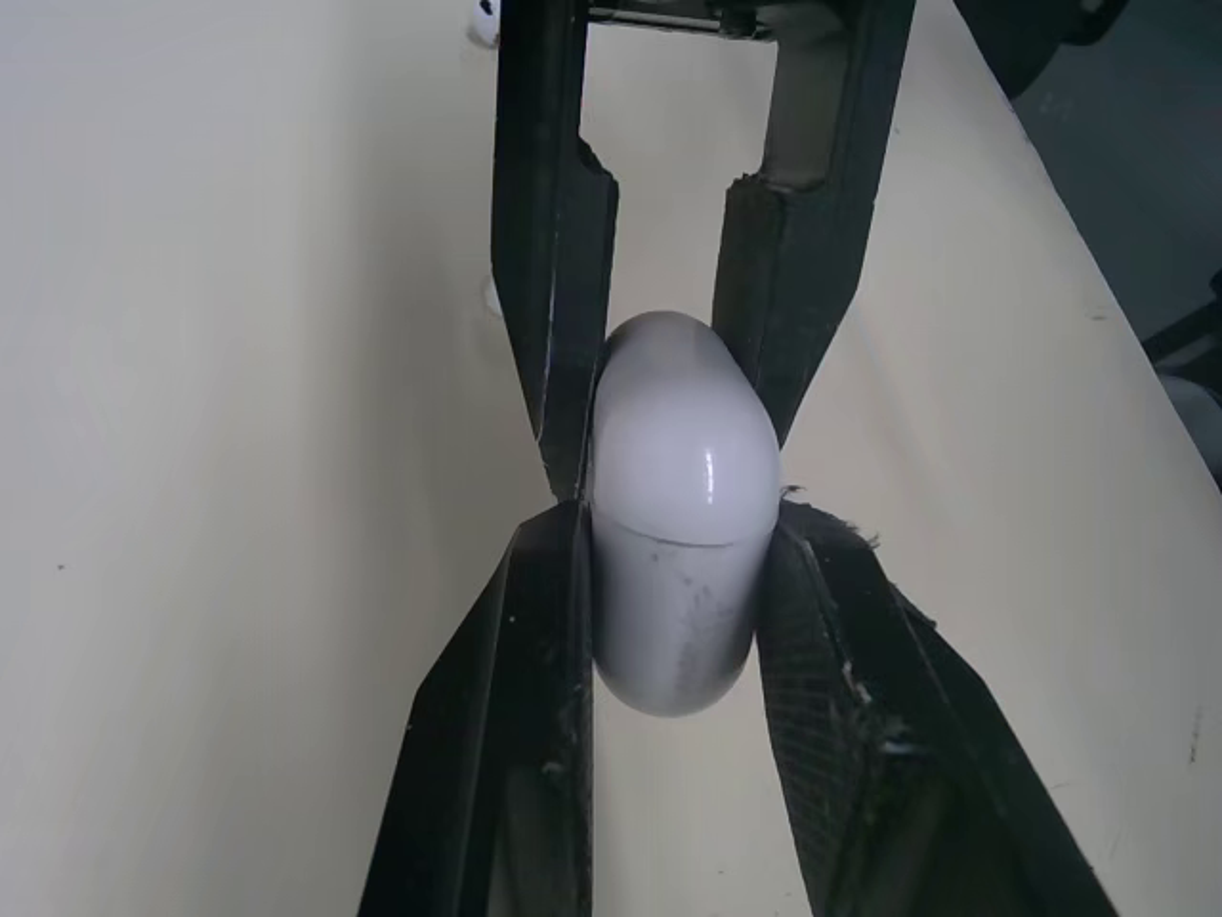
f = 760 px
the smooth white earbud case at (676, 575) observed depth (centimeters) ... 7.5
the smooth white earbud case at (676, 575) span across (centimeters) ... 1.9
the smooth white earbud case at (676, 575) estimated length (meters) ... 0.047
